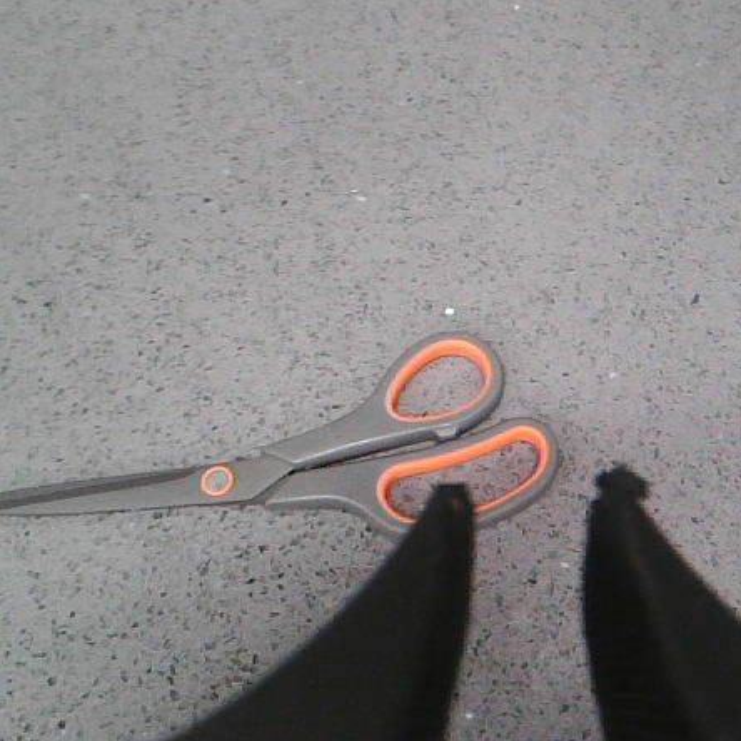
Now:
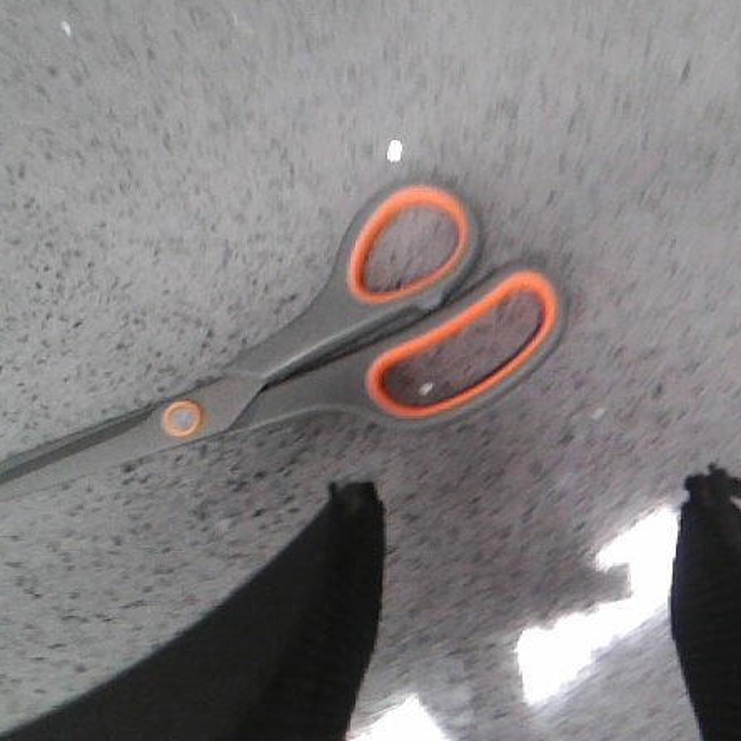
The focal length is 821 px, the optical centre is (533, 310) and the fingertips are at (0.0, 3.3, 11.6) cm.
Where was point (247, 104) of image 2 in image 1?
[346, 253]
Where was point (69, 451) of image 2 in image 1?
[116, 487]
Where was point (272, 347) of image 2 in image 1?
[309, 440]
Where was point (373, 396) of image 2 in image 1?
[379, 499]
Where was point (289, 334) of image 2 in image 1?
[325, 432]
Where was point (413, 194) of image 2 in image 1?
[454, 344]
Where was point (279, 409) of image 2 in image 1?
[298, 492]
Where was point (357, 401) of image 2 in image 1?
[365, 500]
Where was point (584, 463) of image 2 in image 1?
[542, 607]
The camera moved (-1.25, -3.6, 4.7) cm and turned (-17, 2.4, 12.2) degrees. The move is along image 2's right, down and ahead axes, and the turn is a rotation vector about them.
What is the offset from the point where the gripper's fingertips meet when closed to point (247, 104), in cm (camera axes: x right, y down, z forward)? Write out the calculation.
In image 1: (346, 253)
Lens distortion: small
Without the rotation = (346, 253) rotated by (17, -2.4, -12.2) degrees = (261, 45)
Parallax in y = 45 - 104 = -59 px
Pixels from centre = 45 - 310 = -265 px
Depth = (focal length * move down - pixels from centre * move ahead) / parallax = (821 * (-3.6) - (-265) * 4.7) / (-59) = (-2955.6 - (-1245.5)) / (-59) = -1710.1 / (-59) = 29.0 cm
Right of the camera = (x - centre x) * depth / focal length = (247 - 533) * 29.0 / 821 = -10.1 cm
Down from the camera = (y - centre y) * depth / focal length = (104 - 310) * 29.0 / 821 = -7.3 cm
Offset = (right, down, depth) - fingertips = (-10.1, -7.3, 29.0) - (0.0, 3.3, 11.6) = (-10.1, -10.6, 17.4) cm
If I closed now, would that point be between the fingertips? no
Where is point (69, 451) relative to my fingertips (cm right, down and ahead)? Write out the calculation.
In image 1: (116, 487)
Lens distortion: small
Without the rotation = (116, 487) rotated by (17, -2.4, -12.2) degrees = (108, 330)
Parallax in y = 330 - 451 = -121 px
Pixels from centre = 330 - 310 = 20 px
Depth = (focal length * move down - pixels from centre * move ahead) / parallax = (821 * (-3.6) - 20 * 4.7) / (-121) = (-2955.6 - 94) / (-121) = -3049.6 / (-121) = 25.2 cm
Right of the camera = (x - centre x) * depth / focal length = (69 - 533) * 25.2 / 821 = -14.2 cm
Down from the camera = (y - centre y) * depth / focal length = (451 - 310) * 25.2 / 821 = 4.3 cm
Offset = (right, down, depth) - fingertips = (-14.2, 4.3, 25.2) - (0.0, 3.3, 11.6) = (-14.2, 1.0, 13.6) cm
If I closed now, would that point be between the fingertips? no
